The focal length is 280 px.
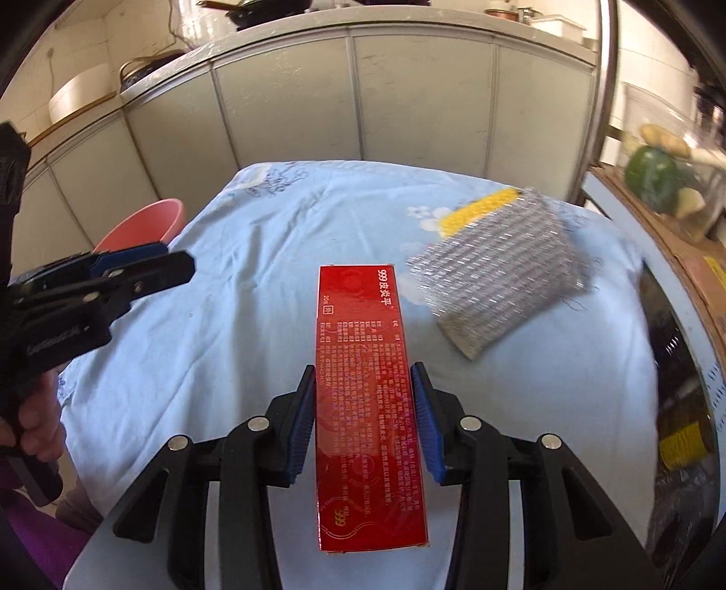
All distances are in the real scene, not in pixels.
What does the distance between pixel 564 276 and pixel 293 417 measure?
0.688 ft

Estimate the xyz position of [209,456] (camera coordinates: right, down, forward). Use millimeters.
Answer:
(-46, 47, 65)

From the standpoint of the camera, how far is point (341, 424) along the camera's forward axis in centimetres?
9.8

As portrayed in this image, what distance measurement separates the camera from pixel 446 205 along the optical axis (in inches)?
10.60

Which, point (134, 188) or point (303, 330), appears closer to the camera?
point (303, 330)

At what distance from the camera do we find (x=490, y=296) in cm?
17.7

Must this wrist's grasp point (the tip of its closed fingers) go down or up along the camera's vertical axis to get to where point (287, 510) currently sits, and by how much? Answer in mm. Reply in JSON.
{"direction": "down", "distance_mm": 77}

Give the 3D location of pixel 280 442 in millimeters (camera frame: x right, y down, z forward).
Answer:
(-24, 42, 72)

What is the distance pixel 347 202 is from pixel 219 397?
0.23m

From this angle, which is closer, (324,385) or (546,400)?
(324,385)

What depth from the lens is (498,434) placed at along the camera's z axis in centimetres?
6.8

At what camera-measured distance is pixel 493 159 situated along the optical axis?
2.431ft

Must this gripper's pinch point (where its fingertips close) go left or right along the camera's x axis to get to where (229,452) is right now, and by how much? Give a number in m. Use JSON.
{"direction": "left", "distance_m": 0.038}

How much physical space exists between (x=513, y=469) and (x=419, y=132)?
83.7cm

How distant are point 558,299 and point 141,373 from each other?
0.35 meters

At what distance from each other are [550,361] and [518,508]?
0.10 m

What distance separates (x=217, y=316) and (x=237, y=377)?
64 mm

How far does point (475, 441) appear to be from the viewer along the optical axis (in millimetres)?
66

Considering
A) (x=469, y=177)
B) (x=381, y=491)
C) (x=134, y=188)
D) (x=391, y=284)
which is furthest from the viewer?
(x=134, y=188)

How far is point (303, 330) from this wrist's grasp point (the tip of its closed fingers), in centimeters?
7.8

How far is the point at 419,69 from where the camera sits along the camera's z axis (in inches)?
21.43

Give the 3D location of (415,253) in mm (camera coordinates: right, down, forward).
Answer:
(44, -38, 231)

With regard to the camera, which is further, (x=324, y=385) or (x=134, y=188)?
(x=134, y=188)

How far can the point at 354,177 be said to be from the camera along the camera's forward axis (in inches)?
12.15

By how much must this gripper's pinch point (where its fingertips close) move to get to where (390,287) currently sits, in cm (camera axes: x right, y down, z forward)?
(1.2, -4.2, 0.7)

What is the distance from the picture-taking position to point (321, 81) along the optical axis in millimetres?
577

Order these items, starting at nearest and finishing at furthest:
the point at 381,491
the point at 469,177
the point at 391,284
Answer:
the point at 381,491, the point at 391,284, the point at 469,177
